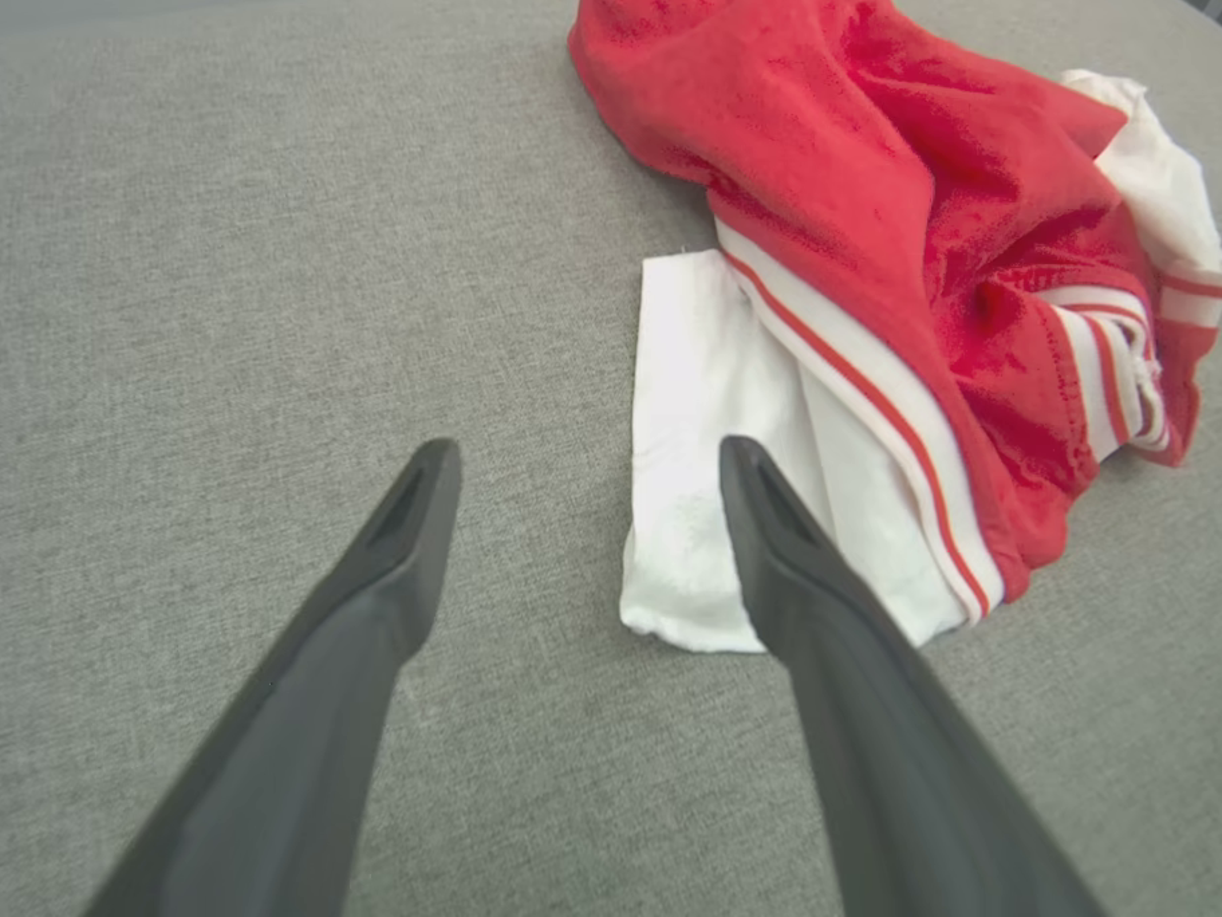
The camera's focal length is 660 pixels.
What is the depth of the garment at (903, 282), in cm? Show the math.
True size: about 18.1 cm
Edges: (643, 307), (1220, 253)
Size in pixels = sqrt((1220 - 643)^2 + (307 - 253)^2) = 580 px
Distance = focal length * true size / size in pixels = 660 * 18.1 / 580 = 20.6 cm
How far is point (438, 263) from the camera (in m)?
0.210
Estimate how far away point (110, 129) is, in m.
0.229
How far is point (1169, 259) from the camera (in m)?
0.202
